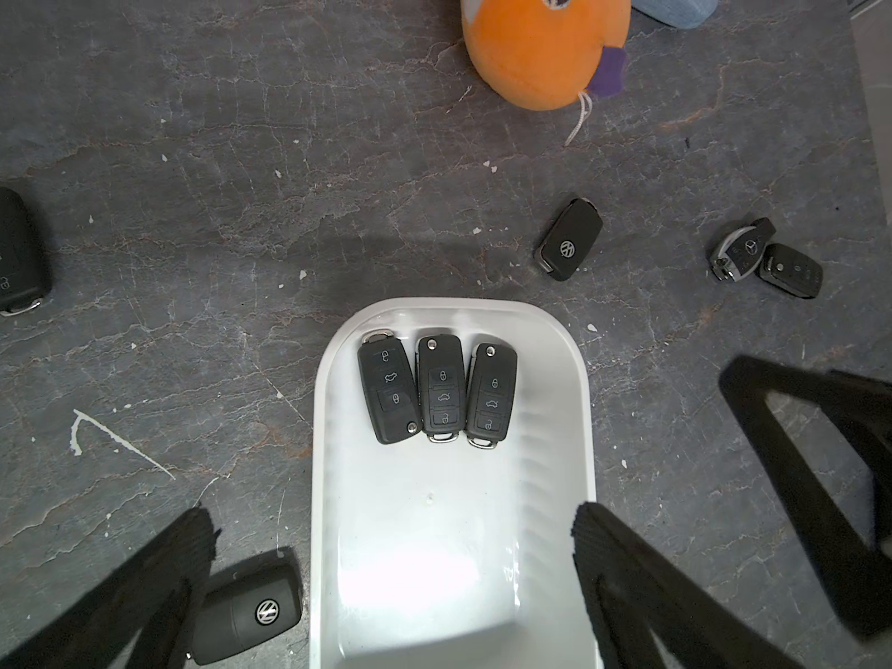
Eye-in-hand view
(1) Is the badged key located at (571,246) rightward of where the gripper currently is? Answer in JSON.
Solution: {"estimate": true}
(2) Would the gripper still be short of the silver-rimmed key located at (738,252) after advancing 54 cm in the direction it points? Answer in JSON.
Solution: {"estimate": false}
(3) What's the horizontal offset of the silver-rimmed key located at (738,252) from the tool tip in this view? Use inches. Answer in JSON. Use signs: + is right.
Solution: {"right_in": 12.1}
